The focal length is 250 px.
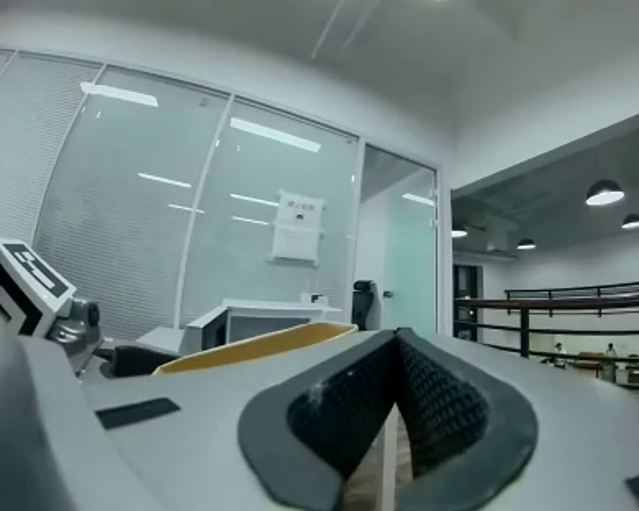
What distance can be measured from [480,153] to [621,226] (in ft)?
14.74

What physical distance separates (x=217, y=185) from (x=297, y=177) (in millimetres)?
553

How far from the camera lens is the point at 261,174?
1.72 m

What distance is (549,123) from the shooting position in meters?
1.16

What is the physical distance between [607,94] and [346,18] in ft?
7.67

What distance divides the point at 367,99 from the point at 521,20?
1.88 m

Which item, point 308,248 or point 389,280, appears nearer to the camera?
point 308,248

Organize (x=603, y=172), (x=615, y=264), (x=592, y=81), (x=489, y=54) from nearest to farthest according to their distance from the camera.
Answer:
(x=592, y=81), (x=489, y=54), (x=603, y=172), (x=615, y=264)

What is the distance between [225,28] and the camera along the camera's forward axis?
5.382 feet

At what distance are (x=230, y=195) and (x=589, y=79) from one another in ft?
8.95

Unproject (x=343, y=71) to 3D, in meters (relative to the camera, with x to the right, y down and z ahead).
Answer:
(0.125, -1.705, 1.951)

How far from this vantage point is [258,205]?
1.71 meters

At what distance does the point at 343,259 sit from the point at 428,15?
2.45 meters

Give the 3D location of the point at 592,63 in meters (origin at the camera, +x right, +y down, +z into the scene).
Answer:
(1.873, -1.357, 0.718)

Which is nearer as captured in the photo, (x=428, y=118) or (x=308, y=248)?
(x=308, y=248)

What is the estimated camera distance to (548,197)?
11.781 feet

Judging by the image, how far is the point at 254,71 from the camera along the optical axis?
172.4 cm

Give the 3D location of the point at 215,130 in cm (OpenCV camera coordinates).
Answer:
(-77.2, -83.2, 164.0)

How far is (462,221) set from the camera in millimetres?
4325

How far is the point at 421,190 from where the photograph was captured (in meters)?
2.30

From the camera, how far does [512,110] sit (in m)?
1.49

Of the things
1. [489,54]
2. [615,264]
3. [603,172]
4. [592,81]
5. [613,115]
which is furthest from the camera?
[615,264]

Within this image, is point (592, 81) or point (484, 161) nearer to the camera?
point (592, 81)
